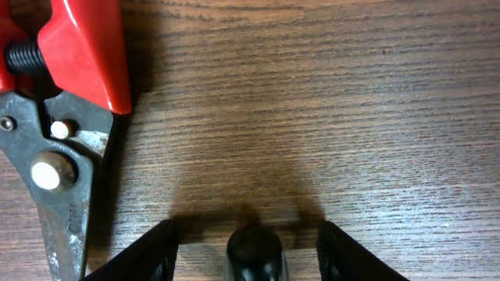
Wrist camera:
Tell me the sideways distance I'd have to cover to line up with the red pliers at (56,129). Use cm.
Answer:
left: 5.4
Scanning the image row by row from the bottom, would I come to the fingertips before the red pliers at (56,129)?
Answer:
yes
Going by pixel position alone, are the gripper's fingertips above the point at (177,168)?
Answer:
no
